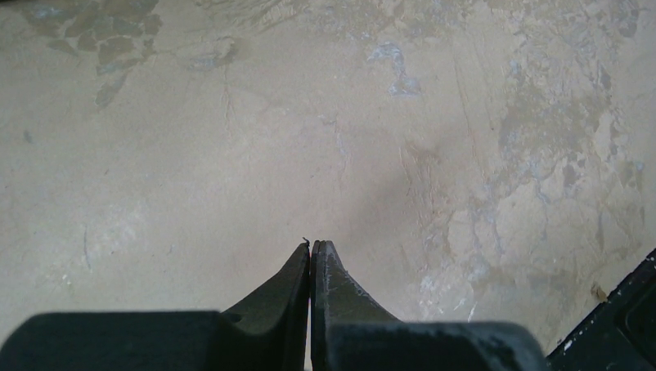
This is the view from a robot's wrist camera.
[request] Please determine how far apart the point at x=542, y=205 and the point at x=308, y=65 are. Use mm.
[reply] approximately 237mm
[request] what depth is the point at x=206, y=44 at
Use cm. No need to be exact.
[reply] approximately 30cm
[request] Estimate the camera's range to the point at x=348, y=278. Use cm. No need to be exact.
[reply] approximately 11cm
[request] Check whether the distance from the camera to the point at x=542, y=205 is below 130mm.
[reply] nope
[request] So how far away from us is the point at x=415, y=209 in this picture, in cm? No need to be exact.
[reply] approximately 29cm
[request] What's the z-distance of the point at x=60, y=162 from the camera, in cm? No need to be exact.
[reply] approximately 26cm
